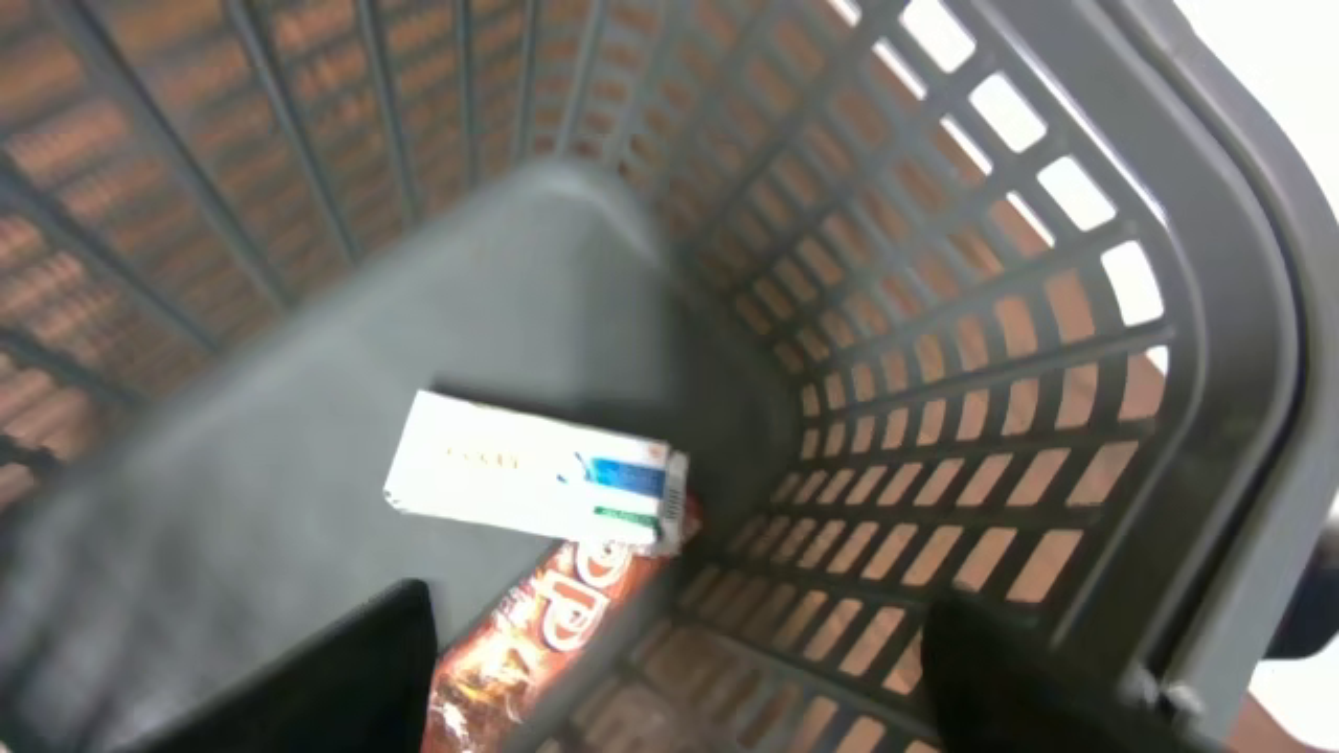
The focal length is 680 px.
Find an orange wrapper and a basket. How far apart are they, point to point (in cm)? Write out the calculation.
Orange wrapper: pixel (498, 668), depth ≈ 30.9 cm
Basket: pixel (890, 247), depth ≈ 29.2 cm
Difference across the image ≈ 25.6 cm
Depth difference = 30.9 - 29.2 = 1.7 cm
Total distance = √(difference across the image² + depth difference²) = √(25.6² + 1.7²) = 25.7 cm
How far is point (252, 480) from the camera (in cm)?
31.0
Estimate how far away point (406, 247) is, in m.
0.352
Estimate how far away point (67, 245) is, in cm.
19.8
